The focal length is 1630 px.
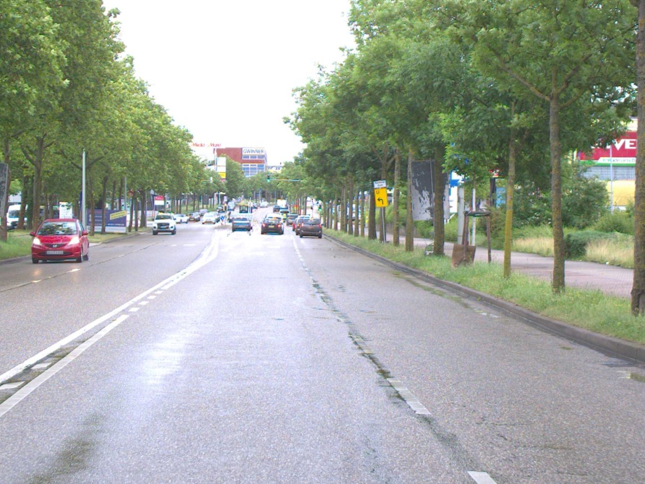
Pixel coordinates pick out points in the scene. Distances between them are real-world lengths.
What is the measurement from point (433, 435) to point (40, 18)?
94.9ft

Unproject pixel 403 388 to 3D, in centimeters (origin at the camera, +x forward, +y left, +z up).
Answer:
(1485, -74, -133)

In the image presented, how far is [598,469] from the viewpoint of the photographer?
419 inches

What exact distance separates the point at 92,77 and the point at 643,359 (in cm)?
2995

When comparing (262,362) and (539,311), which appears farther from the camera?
(539,311)

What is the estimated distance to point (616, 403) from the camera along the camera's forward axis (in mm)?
14531

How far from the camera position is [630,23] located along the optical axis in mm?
26223

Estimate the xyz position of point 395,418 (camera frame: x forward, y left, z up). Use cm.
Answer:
(1269, -57, -136)

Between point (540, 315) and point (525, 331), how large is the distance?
3.95 m

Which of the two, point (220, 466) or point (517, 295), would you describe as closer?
point (220, 466)

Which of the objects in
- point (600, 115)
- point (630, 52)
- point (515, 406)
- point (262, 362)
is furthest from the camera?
point (600, 115)

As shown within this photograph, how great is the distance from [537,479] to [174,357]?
26.0 ft

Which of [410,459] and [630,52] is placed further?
[630,52]

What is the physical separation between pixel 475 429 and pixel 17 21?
1085 inches

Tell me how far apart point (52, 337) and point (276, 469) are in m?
10.1

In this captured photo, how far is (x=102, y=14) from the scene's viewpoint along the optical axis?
4641 centimetres

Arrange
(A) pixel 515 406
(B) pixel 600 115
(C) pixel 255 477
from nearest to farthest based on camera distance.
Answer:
(C) pixel 255 477
(A) pixel 515 406
(B) pixel 600 115

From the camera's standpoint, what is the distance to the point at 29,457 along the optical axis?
33.4 ft

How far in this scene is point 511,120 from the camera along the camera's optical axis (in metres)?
36.5

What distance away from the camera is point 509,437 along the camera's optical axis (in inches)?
471

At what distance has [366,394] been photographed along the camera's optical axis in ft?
48.0

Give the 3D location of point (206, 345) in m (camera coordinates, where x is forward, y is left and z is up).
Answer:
(18.92, 1.35, -1.20)

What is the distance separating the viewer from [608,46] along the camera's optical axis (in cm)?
2865
